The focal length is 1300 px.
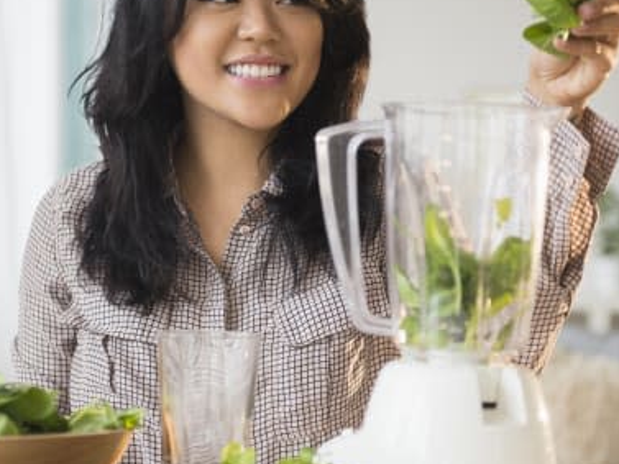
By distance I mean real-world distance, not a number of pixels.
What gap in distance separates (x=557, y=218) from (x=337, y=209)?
11.9 inches

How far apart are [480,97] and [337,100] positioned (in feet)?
11.3

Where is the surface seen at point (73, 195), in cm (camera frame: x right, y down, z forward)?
(-31, -5, 171)

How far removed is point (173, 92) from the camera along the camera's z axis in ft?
5.64

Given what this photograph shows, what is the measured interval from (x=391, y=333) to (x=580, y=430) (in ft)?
6.57

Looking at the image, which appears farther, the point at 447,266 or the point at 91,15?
the point at 91,15

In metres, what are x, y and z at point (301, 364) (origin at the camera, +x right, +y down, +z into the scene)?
(-0.01, 0.16, 1.54)

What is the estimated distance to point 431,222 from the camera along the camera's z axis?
1051 mm

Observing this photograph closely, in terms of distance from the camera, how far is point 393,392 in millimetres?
1015

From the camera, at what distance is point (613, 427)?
2975 millimetres

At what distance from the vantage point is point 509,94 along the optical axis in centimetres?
501

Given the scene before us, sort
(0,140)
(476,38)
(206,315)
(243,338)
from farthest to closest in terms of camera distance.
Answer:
(476,38) → (0,140) → (206,315) → (243,338)

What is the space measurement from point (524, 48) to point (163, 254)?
362cm

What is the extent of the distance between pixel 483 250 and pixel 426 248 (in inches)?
1.8

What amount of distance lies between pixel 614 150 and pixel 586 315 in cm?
373

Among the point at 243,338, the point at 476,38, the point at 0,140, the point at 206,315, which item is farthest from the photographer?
the point at 476,38

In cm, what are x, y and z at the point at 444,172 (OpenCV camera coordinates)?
(11, -5, 106)

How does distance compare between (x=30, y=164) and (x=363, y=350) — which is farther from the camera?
(x=30, y=164)

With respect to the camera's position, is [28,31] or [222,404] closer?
[222,404]

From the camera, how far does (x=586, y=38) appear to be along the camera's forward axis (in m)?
1.20

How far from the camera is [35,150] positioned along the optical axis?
395 cm

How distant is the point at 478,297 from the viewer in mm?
1024

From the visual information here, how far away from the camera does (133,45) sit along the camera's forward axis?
1.64m
